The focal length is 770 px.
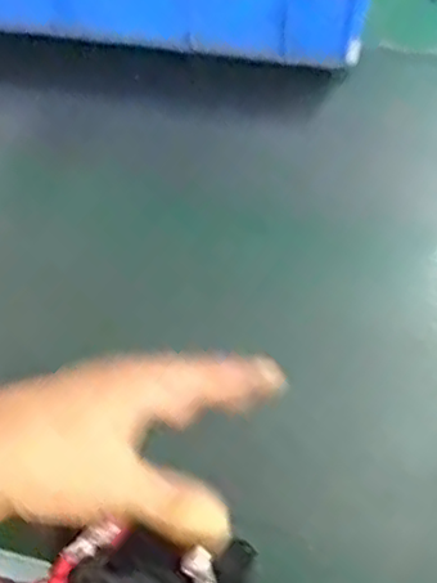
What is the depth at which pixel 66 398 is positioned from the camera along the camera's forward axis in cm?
31.8

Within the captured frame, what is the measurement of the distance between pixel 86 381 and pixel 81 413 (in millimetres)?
14

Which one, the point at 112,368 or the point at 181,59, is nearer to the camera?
the point at 112,368

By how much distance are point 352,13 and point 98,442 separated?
2.337ft

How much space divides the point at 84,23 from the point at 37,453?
76.8 cm

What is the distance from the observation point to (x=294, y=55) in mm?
913

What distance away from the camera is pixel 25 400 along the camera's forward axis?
1.015 feet

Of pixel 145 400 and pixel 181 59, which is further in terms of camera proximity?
pixel 181 59

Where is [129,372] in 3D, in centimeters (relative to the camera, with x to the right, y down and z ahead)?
(-3.9, 3.6, 33.6)

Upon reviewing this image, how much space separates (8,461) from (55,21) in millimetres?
780

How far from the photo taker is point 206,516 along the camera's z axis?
328 millimetres

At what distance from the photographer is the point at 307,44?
2.972 feet

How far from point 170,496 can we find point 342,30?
71.7 cm

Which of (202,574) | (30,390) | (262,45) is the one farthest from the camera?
(262,45)

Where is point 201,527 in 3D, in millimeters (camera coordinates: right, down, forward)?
(-8, 100, 326)

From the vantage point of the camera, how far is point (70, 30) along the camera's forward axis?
3.142 feet

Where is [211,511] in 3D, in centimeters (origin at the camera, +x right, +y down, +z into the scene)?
(-0.3, 9.5, 33.0)

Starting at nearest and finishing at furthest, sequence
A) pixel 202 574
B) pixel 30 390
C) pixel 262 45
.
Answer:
pixel 30 390, pixel 202 574, pixel 262 45

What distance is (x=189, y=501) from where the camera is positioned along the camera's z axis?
32.4cm

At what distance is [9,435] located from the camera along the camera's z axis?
29.9 centimetres

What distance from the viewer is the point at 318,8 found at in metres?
0.877

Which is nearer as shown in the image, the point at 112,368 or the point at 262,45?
the point at 112,368

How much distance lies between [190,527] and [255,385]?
7.8 centimetres
